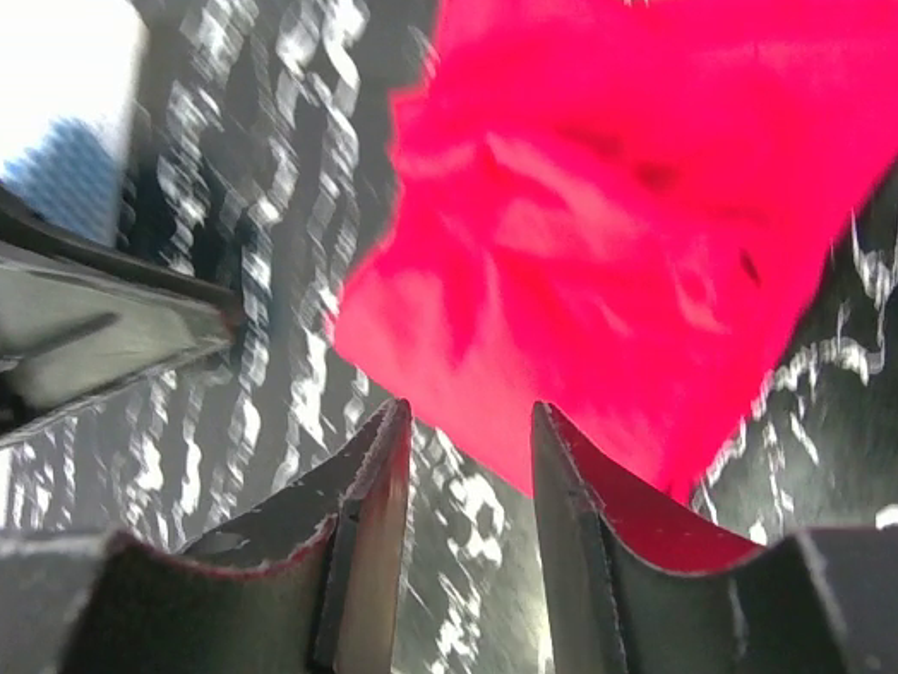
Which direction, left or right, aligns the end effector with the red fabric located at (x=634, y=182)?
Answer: right
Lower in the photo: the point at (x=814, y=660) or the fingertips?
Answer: the point at (x=814, y=660)
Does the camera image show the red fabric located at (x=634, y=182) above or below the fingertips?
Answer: above
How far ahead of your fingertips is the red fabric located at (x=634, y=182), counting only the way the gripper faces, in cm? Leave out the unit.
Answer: 11.8
